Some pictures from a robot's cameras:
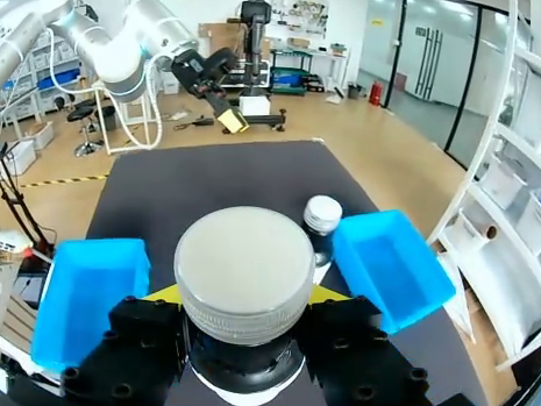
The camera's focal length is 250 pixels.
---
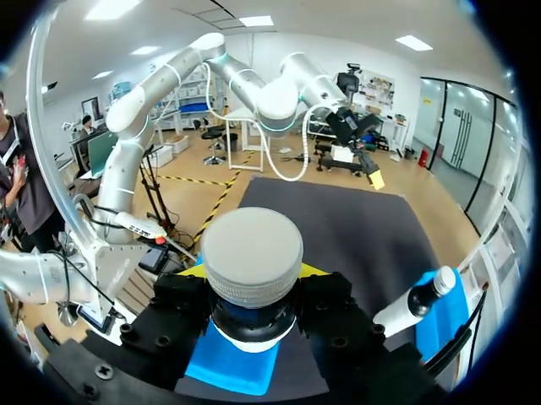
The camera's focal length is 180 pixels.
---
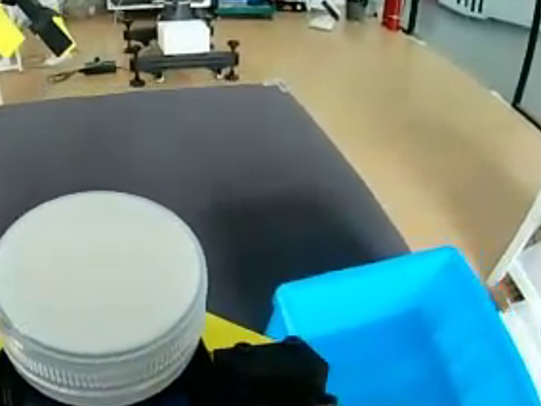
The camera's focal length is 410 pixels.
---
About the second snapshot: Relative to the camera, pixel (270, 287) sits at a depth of 62 mm.
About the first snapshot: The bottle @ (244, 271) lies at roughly 69 mm from the camera.
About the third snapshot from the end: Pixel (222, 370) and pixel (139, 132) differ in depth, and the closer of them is pixel (222, 370).
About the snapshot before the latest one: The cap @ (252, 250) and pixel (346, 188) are 670 mm apart.
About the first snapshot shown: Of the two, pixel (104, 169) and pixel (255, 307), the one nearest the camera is pixel (255, 307).
